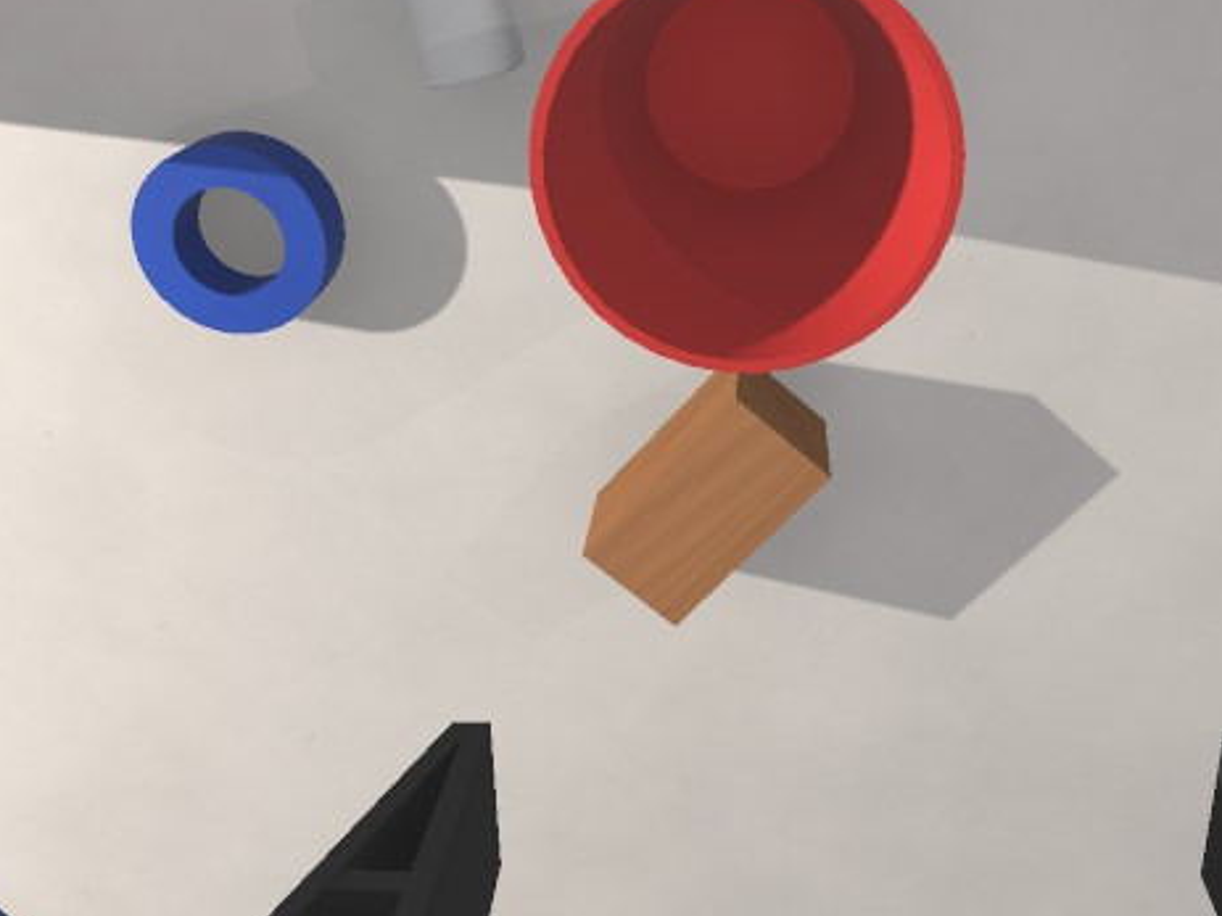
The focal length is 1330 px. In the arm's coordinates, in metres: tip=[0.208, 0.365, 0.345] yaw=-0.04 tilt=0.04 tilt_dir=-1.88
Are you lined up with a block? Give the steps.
Block: pixel (708, 489)
Where the gripper would land: (791, 143)
Error right in the picture ≈ -0.022 m
Error up in the picture ≈ -0.091 m
Picture right, in the arm's axes = (cos(yaw), sin(yaw)) = (cos(-0.04), sin(-0.04)) = (0.999, -0.040)
Picture up, in the arm's axes = (-sin(yaw), cos(yaw)) = (0.040, 0.999)
Move = error right · picture right + error up · picture up = -0.022 · (0.999, -0.040) + (-0.091) · (0.040, 0.999) = (-0.026, -0.090) m
New position = tip + move = (0.208, 0.365) + (-0.026, -0.090) = (0.182, 0.275) m
Distance to move = √((-0.026)² + (-0.090)²) = 0.094 m
Lined up (within 0.02 m)? 0.094 ≥ 0.02, so no
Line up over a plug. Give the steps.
Plug: pixel (455, 3)
Where the gripper would land: (791, 143)
Error right in the picture ≈ -0.088 m
Error up in the picture ≈ 0.041 m
Picture right, in the arm's axes = (cos(yaw), sin(yaw)) = (cos(-0.04), sin(-0.04)) = (0.999, -0.040)
Picture up, in the arm's axes = (-sin(yaw), cos(yaw)) = (0.040, 0.999)
Move = error right · picture right + error up · picture up = -0.088 · (0.999, -0.040) + 0.041 · (0.040, 0.999) = (-0.086, 0.044) m
New position = tip + move = (0.208, 0.365) + (-0.086, 0.044) = (0.122, 0.409) m
Distance to move = √((-0.086)² + 0.044²) = 0.097 m
Lined up before the move (within 0.02 m)? 0.097 ≥ 0.02, so no
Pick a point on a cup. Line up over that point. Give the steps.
Cup: pixel (748, 157)
Where the gripper would land: (791, 143)
Error right in the picture ≈ -0.013 m
Error up in the picture ≈ -0.004 m
Picture right, in the arm's axes = (cos(yaw), sin(yaw)) = (cos(-0.04), sin(-0.04)) = (0.999, -0.040)
Picture up, in the arm's axes = (-sin(yaw), cos(yaw)) = (0.040, 0.999)
Move = error right · picture right + error up · picture up = -0.013 · (0.999, -0.040) + (-0.004) · (0.040, 0.999) = (-0.013, -0.003) m
New position = tip + move = (0.208, 0.365) + (-0.013, -0.003) = (0.195, 0.362) m
Distance to move = √((-0.013)² + (-0.003)²) = 0.013 m
Lined up before the move (within 0.02 m)? 0.013 < 0.02, so yes
